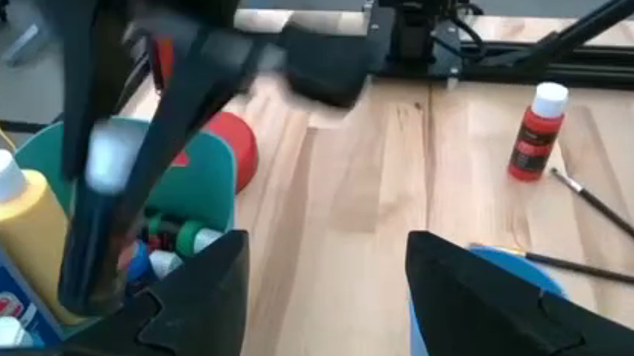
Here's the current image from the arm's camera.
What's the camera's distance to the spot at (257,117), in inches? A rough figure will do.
24 inches.
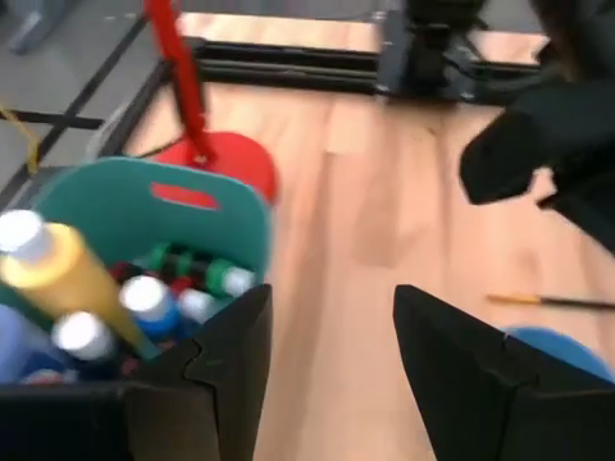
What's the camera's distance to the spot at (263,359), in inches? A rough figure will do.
4 inches.
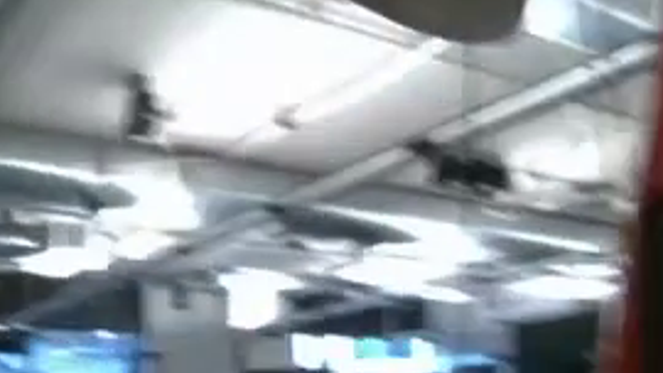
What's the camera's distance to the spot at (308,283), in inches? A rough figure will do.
201 inches.
